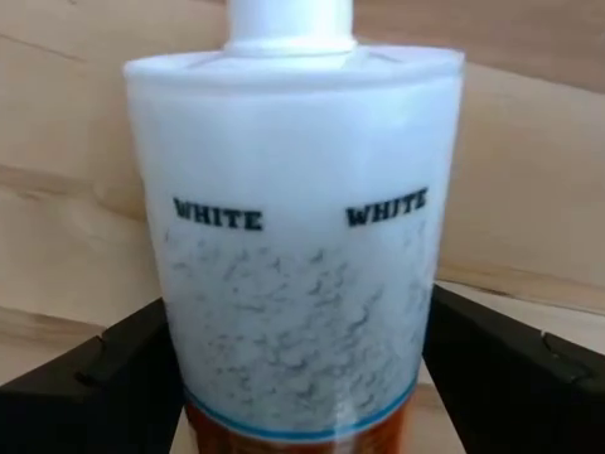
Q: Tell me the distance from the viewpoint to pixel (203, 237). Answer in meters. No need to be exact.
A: About 0.06 m.
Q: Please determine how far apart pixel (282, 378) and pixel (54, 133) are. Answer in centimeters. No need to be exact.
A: About 6 cm.
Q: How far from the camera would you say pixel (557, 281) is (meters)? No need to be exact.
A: About 0.10 m.
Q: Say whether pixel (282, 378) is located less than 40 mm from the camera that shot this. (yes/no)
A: No.
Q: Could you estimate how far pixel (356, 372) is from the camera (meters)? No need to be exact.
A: About 0.07 m.
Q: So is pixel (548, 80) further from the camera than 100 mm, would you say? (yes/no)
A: No.
